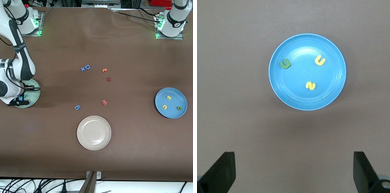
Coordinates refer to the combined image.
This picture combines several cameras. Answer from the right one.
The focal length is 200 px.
Ignoring left-right and up-down, how far ahead of the fingers along the tool axis is the blue plate @ 296,88?
0.373 m

